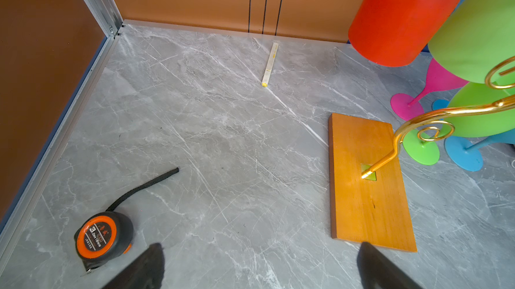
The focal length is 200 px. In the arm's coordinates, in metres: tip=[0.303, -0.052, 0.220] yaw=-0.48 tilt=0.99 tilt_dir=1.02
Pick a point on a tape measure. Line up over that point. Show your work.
Tape measure: pixel (104, 235)
Where the gripper would land: (243, 260)
Offset right in the picture ~ -0.171 m
Offset up in the picture ~ 0.025 m
Picture right, in the arm's axes = (cos(yaw), sin(yaw)) = (cos(-0.48), sin(-0.48)) = (0.887, -0.462)
Picture up, in the arm's axes = (-sin(yaw), cos(yaw)) = (0.462, 0.887)
Move = offset right * picture right + offset up * picture up = -0.171 * (0.887, -0.462) + 0.025 * (0.462, 0.887) = (-0.140, 0.101) m
New position = tip + move = (0.303, -0.052) + (-0.140, 0.101) = (0.163, 0.049) m
Length of the move = sqrt((-0.140)**2 + 0.101**2) = 0.173 m
Lined up before moving (within 0.02 m)? 0.173 >= 0.02, so no
